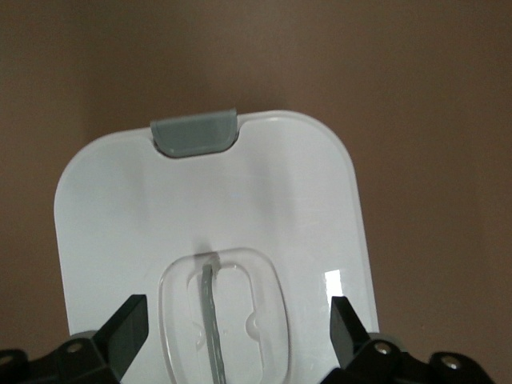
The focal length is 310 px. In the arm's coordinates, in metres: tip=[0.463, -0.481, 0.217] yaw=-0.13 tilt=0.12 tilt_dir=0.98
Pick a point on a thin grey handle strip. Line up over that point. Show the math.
Thin grey handle strip: pixel (206, 294)
Spot straight below the gripper: (240, 278)
Gap right in the picture: about -0.027 m
Gap up in the picture: about -0.012 m
Picture right, in the arm's axes = (cos(yaw), sin(yaw)) = (cos(-0.13), sin(-0.13)) = (0.992, -0.130)
Picture up, in the arm's axes = (-sin(yaw), cos(yaw)) = (0.130, 0.992)
Move = gap right * picture right + gap up * picture up = -0.027 * (0.992, -0.130) + (-0.012) * (0.130, 0.992) = (-0.028, -0.008) m
Goal = tip + move = (0.463, -0.481) + (-0.028, -0.008) = (0.435, -0.489) m
Length of the move = sqrt((-0.028)^2 + (-0.008)^2) = 0.029 m
Already lined up (within 0.02 m)? 0.029 >= 0.02, so no
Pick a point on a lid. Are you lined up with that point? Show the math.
Lid: pixel (238, 239)
Spot straight below the gripper: (240, 278)
Gap right in the picture: about -0.001 m
Gap up in the picture: about 0.030 m
Picture right, in the arm's axes = (cos(yaw), sin(yaw)) = (cos(-0.13), sin(-0.13)) = (0.992, -0.130)
Picture up, in the arm's axes = (-sin(yaw), cos(yaw)) = (0.130, 0.992)
Move = gap right * picture right + gap up * picture up = -0.001 * (0.992, -0.130) + 0.030 * (0.130, 0.992) = (0.003, 0.030) m
Goal = tip + move = (0.463, -0.481) + (0.003, 0.030) = (0.466, -0.451) m
Length of the move = sqrt(0.003^2 + 0.030^2) = 0.030 m
Lined up (within 0.02 m)? 0.030 >= 0.02, so no
